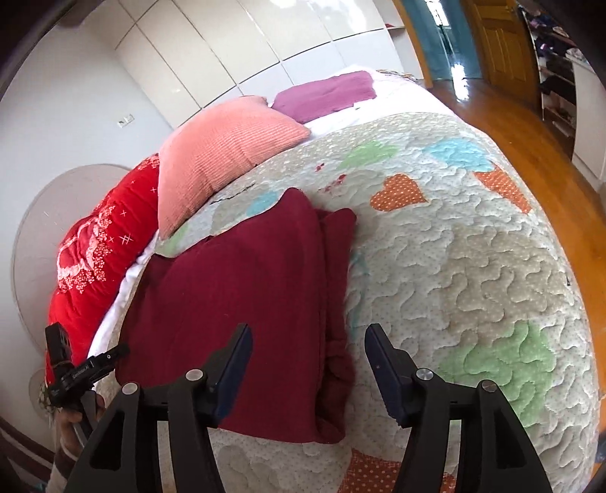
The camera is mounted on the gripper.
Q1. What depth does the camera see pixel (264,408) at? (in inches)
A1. I'd estimate 5.8 inches.

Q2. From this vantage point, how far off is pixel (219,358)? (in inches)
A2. It's about 3.3 inches away.

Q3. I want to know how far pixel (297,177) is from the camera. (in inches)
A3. It's roughly 14.3 inches from the lens.

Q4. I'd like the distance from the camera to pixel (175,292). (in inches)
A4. The camera is 11.3 inches from pixel (175,292).

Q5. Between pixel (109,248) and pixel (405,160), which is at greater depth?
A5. The more distant is pixel (109,248).

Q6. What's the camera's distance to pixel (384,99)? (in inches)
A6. Maybe 16.9 inches.

